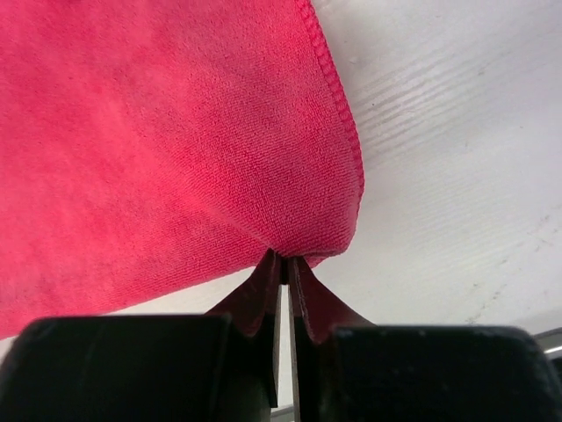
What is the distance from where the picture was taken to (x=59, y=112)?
0.577ft

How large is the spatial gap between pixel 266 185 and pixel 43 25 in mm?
126

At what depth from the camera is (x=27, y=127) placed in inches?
7.15

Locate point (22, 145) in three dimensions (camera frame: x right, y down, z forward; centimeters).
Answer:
(-14.5, -3.9, 18.7)

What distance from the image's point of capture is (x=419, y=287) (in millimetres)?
216

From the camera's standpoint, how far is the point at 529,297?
0.212 m

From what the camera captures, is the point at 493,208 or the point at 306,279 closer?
the point at 306,279

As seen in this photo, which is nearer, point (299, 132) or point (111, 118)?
point (299, 132)

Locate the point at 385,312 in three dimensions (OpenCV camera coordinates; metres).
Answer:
(0.065, 0.063, 0.228)

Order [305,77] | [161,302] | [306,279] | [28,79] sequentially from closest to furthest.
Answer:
[306,279] < [305,77] < [28,79] < [161,302]

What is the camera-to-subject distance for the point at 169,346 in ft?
0.115

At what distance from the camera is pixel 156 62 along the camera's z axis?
157mm

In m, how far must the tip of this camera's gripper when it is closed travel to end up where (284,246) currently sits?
0.005

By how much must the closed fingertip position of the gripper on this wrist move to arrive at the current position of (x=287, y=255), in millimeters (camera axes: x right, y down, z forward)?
(1, -1, 1)

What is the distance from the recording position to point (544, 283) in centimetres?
20.6

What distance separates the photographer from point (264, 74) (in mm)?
151

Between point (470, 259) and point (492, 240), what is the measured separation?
16 millimetres

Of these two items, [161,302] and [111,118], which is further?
[161,302]

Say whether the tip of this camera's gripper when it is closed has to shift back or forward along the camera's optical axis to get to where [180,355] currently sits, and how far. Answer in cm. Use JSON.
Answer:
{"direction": "back", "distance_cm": 11.2}

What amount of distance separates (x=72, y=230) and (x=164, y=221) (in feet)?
0.212

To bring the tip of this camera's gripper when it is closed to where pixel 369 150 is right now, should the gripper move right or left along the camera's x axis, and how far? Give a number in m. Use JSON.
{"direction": "right", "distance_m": 0.043}

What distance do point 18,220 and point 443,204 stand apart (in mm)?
251

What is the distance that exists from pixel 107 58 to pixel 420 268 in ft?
0.663

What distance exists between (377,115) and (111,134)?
0.135 meters

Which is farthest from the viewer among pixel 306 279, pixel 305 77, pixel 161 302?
pixel 161 302

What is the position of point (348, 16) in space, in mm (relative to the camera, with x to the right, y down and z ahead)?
(27, -88, 151)

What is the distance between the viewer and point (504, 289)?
0.211m
